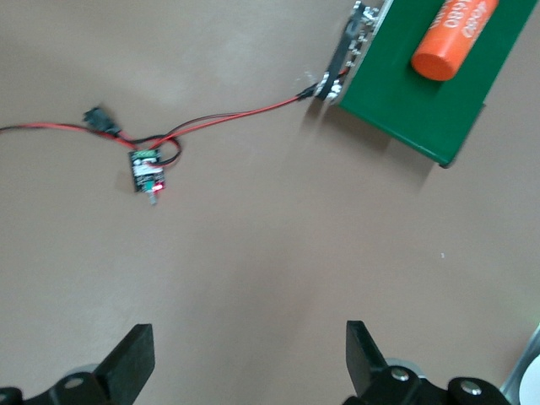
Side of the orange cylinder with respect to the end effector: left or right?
Right, no doubt.

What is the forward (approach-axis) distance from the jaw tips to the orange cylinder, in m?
0.181 metres from the fingertips.

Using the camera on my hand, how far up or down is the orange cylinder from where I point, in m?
Offset is 0.232 metres up.

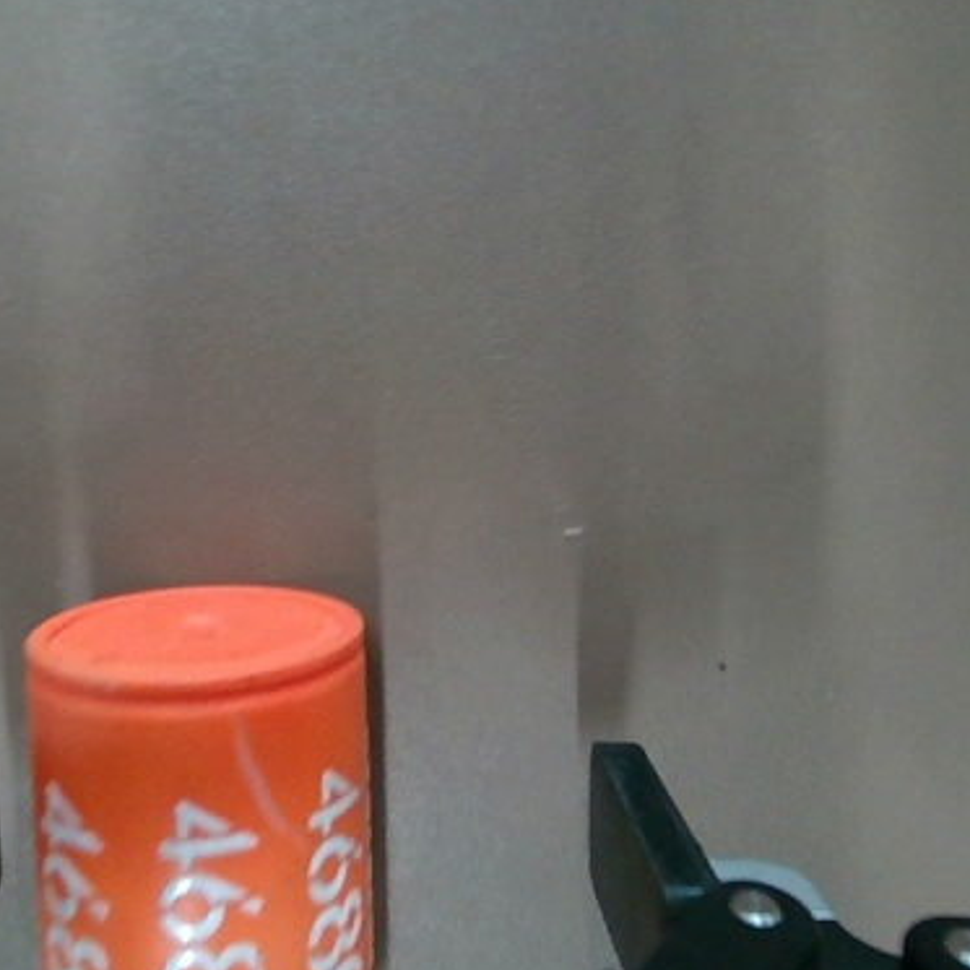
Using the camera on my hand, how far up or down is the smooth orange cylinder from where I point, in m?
Offset is 0.027 metres up.

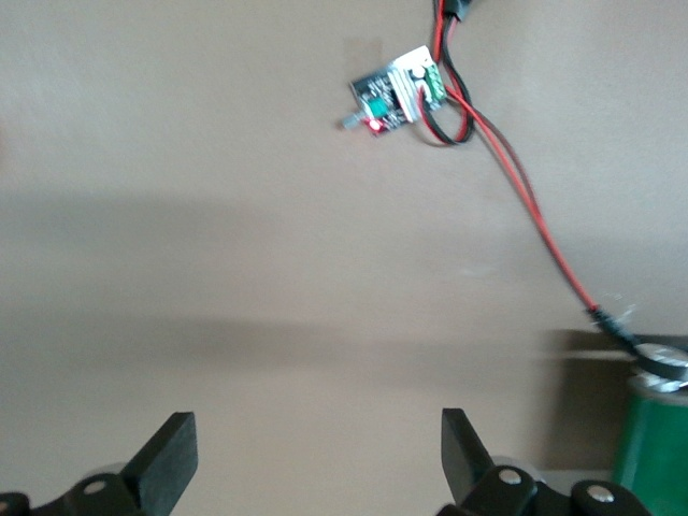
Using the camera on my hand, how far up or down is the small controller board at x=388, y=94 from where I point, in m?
Offset is 0.154 metres up.

